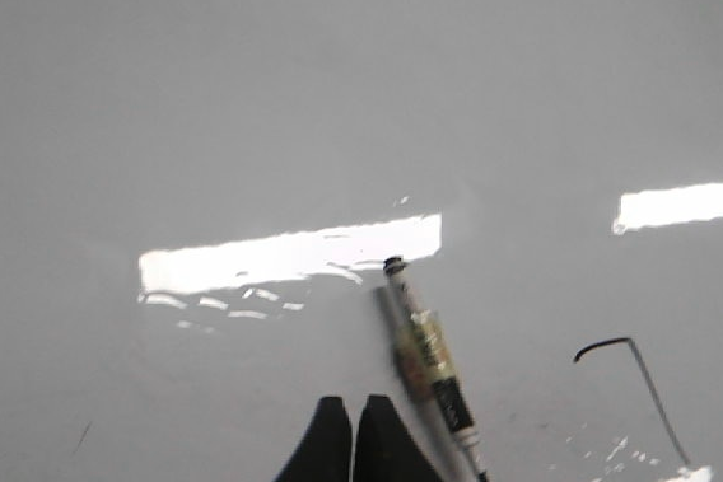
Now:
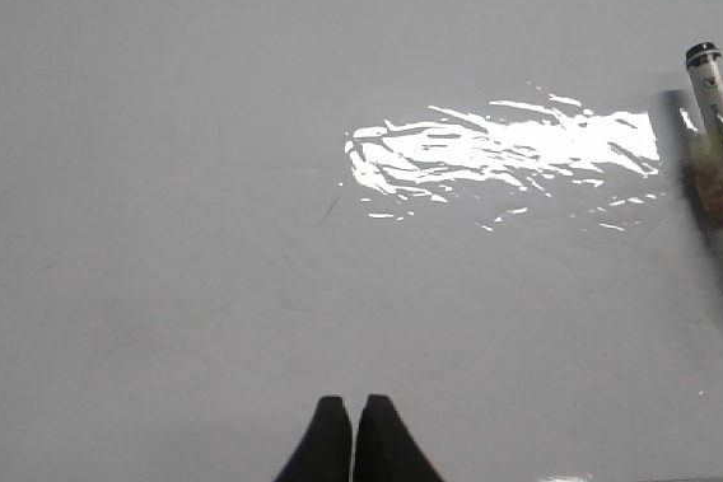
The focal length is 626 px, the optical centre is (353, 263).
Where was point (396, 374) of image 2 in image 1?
out of view
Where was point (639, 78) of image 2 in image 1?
[354, 278]
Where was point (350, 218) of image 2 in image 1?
[105, 442]
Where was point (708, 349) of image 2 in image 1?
out of view
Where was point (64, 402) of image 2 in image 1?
out of view
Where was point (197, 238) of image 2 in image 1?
out of view
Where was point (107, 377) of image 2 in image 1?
out of view
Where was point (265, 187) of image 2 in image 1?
[12, 424]
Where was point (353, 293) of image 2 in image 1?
out of view
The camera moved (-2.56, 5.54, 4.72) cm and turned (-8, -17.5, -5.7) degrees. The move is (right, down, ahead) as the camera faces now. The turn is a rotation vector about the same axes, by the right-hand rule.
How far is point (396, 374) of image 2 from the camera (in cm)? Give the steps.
Same point in image 1: out of view, so can't triangulate
Estimated depth ≈ 27.3 cm
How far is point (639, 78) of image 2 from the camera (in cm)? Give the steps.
Same point in image 1: (354, 278)
Lens distortion: small
Corrected for the turn = (354, 278) rotated by (8, 17.5, 5.7) degrees = (555, 198)
Disparity in y = 198 - 78 = 120 px
Pixels from centre = 198 - 263 = -65 px
Depth = (focal length · move down - pixels from centre · move ahead) / disparity = (626 · 5.54 - (-65) · 4.72) / 120 = (3468.04 - (-306.8)) / 120 = 3774.84 / 120 = 31.5 cm
